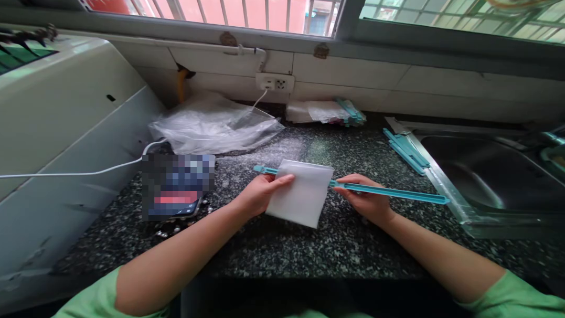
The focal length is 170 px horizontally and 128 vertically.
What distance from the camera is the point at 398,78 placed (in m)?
0.465

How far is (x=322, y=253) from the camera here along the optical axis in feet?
0.900

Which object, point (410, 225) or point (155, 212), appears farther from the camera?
point (155, 212)

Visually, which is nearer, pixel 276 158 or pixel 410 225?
pixel 410 225

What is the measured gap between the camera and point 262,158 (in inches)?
16.18

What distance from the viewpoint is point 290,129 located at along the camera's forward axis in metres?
0.492

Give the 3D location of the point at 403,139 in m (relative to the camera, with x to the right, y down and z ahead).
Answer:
(0.369, -0.077, 0.471)

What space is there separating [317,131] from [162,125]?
40.7cm

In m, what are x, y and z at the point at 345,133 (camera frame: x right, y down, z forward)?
(0.194, -0.105, 0.490)

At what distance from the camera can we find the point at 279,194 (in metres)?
0.291

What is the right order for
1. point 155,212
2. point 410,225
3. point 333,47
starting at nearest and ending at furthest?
point 410,225, point 155,212, point 333,47

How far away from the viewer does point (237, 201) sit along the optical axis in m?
0.260

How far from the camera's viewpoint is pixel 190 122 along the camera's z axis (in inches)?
18.47

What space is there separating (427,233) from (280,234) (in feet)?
0.766

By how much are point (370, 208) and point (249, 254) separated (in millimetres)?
213

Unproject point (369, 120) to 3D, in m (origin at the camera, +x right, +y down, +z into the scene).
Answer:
(0.305, -0.182, 0.550)

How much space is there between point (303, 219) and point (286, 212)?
31 mm

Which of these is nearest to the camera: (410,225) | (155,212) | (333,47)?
(410,225)

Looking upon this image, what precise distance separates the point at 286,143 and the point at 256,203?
0.792 ft

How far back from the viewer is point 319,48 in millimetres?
409

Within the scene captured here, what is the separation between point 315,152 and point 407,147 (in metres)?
0.273

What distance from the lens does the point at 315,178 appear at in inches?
10.86
